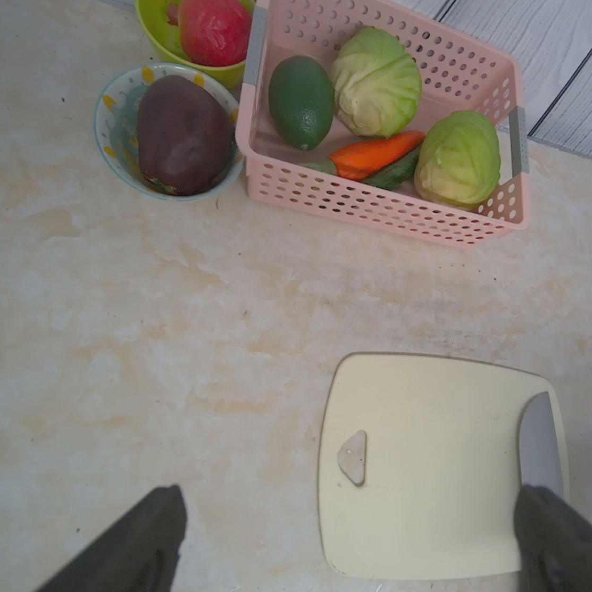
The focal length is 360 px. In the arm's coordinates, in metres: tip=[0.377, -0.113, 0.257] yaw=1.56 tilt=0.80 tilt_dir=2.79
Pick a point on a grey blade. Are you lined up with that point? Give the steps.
Grey blade: pixel (538, 436)
Where the gripper would land if it went straight down: (243, 421)
Gap right in the image ≈ 0.327 m
Gap up in the image ≈ -0.020 m
Image right, in the arm's axes = (cos(yaw), sin(yaw)) = (cos(1.56), sin(1.56)) = (0.011, 1.000)
Image up, in the arm's axes = (-sin(yaw), cos(yaw)) = (-1.000, 0.011)
Move = gap right × image right + gap up × image up = 0.327 × (0.011, 1.000) + (-0.020) × (-1.000, 0.011) = (0.024, 0.327) m
Goal = tip + move = (0.377, -0.113) + (0.024, 0.327) = (0.401, 0.214) m
Length of the move = √(0.024² + 0.327²) = 0.328 m
Lined up (within 0.02 m)? 0.328 ≥ 0.02, so no
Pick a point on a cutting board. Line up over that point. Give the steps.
Cutting board: pixel (424, 522)
Where the gripper would land if it went straight down: (243, 421)
Gap right in the image ≈ 0.175 m
Gap up in the image ≈ -0.089 m
Image right, in the arm's axes = (cos(yaw), sin(yaw)) = (cos(1.56), sin(1.56)) = (0.011, 1.000)
Image up, in the arm's axes = (-sin(yaw), cos(yaw)) = (-1.000, 0.011)
Move = gap right × image right + gap up × image up = 0.175 × (0.011, 1.000) + (-0.089) × (-1.000, 0.011) = (0.091, 0.174) m
Goal = tip + move = (0.377, -0.113) + (0.091, 0.174) = (0.468, 0.061) m
Length of the move = √(0.091² + 0.174²) = 0.196 m
Lined up already (within 0.02 m)? 0.196 ≥ 0.02, so no
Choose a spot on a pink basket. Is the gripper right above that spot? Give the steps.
Pink basket: pixel (311, 13)
Where the gripper would land if it went straight down: (243, 421)
Gap right in the image ≈ 0.037 m
Gap up in the image ≈ 0.384 m
Image right, in the arm's axes = (cos(yaw), sin(yaw)) = (cos(1.56), sin(1.56)) = (0.011, 1.000)
Image up, in the arm's axes = (-sin(yaw), cos(yaw)) = (-1.000, 0.011)
Move = gap right × image right + gap up × image up = 0.037 × (0.011, 1.000) + 0.384 × (-1.000, 0.011) = (-0.384, 0.041) m
Goal = tip + move = (0.377, -0.113) + (-0.384, 0.041) = (-0.007, -0.072) m
Length of the move = √((-0.384)² + 0.041²) = 0.386 m
Lined up (within 0.02 m)? 0.386 ≥ 0.02, so no
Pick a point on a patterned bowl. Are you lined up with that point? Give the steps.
Patterned bowl: pixel (119, 99)
Where the gripper would land if it went straight down: (243, 421)
Gap right in the image ≈ -0.124 m
Gap up in the image ≈ 0.245 m
Image right, in the arm's axes = (cos(yaw), sin(yaw)) = (cos(1.56), sin(1.56)) = (0.011, 1.000)
Image up, in the arm's axes = (-sin(yaw), cos(yaw)) = (-1.000, 0.011)
Move = gap right × image right + gap up × image up = -0.124 × (0.011, 1.000) + 0.245 × (-1.000, 0.011) = (-0.246, -0.121) m
Goal = tip + move = (0.377, -0.113) + (-0.246, -0.121) = (0.131, -0.234) m
Length of the move = √((-0.246)² + (-0.121)²) = 0.274 m
Lined up (within 0.02 m)? 0.274 ≥ 0.02, so no
